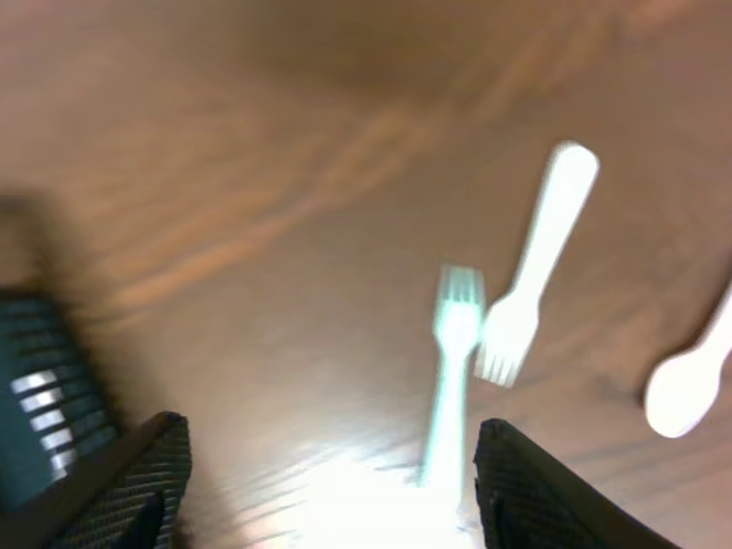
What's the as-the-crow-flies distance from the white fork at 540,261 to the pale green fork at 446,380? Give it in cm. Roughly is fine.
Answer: Around 10 cm
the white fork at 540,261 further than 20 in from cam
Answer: No
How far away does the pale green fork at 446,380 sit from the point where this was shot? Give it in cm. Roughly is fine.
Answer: Around 33 cm
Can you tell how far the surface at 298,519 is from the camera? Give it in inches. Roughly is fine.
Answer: Around 13 in
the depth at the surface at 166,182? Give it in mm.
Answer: Around 337 mm
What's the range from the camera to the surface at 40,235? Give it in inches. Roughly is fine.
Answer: Around 13 in
